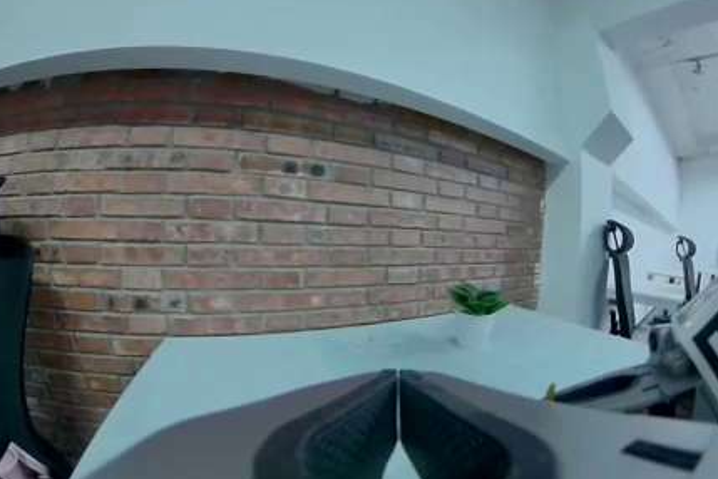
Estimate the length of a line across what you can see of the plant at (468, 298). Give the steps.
Physical span ≈ 13.8 cm
Opposite edges: (450, 294), (503, 307)
Apparent span = √((503 − 450)² + (307 − 294)²) = 55 px
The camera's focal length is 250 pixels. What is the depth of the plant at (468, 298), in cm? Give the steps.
Distance from the camera = focal length × physical span ÷ apparent span = 250 × 13.8 ÷ 55 = 62.7 cm
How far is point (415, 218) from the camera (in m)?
0.79
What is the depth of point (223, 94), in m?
0.51
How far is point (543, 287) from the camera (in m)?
1.15
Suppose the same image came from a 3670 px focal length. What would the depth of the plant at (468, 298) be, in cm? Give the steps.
Distance from the camera = focal length × physical span ÷ apparent span = 3670 × 13.8 ÷ 55 = 920.8 cm
